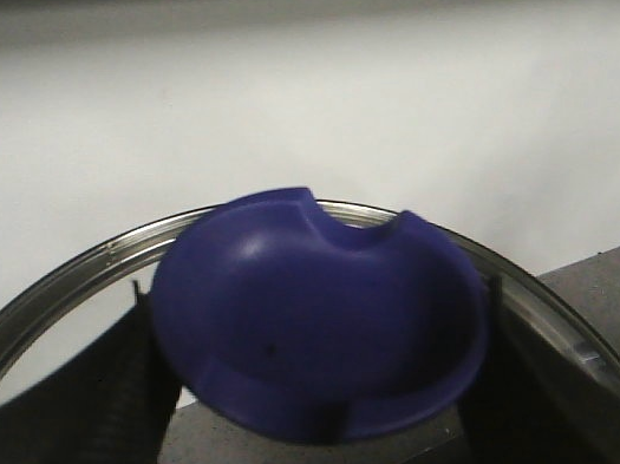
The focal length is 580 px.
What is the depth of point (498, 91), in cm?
40.7
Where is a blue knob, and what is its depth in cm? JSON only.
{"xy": [319, 329], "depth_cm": 11.3}
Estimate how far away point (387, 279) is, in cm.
12.0
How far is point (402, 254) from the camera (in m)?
0.122
